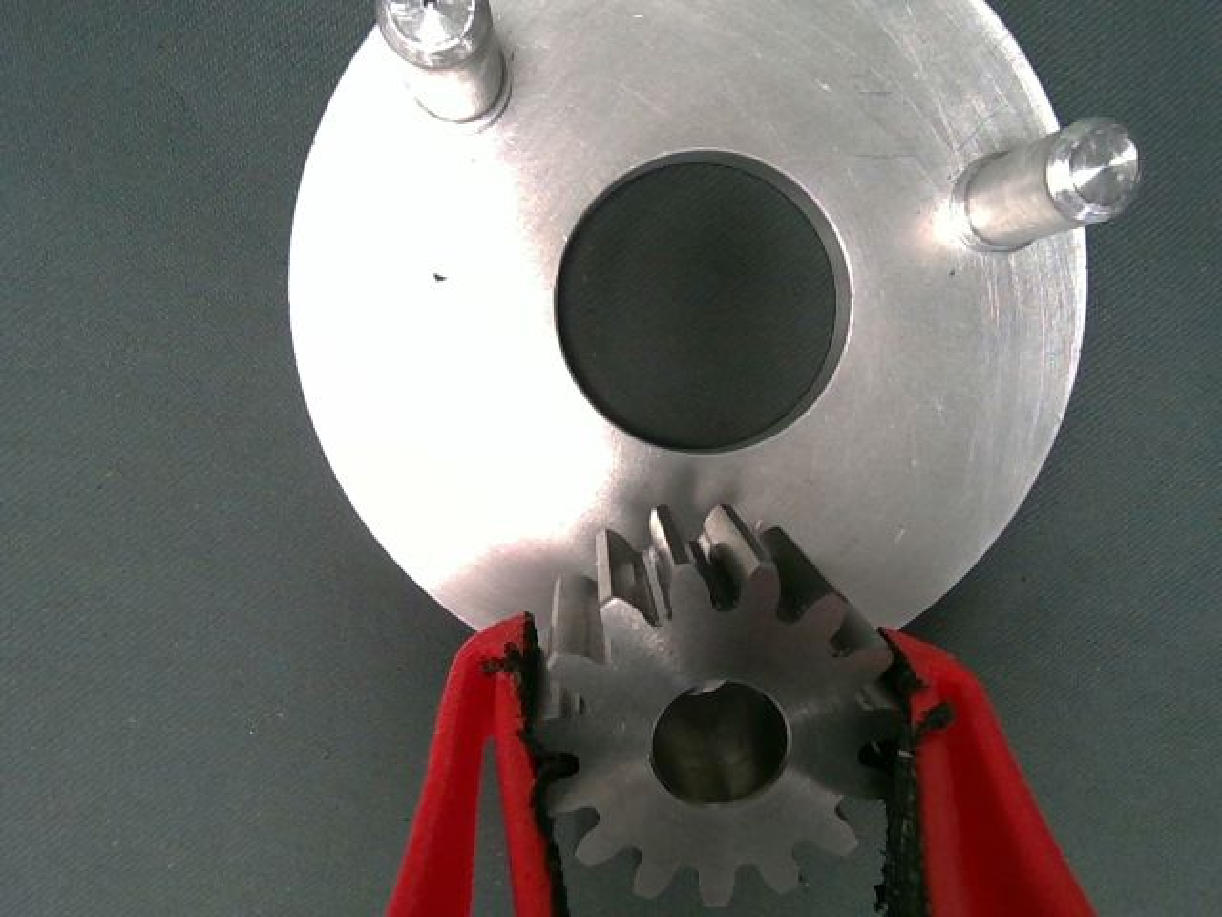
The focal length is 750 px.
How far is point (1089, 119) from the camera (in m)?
0.099
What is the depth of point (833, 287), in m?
0.130
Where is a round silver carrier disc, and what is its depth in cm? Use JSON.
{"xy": [468, 447], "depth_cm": 12.4}
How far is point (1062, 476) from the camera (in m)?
0.139
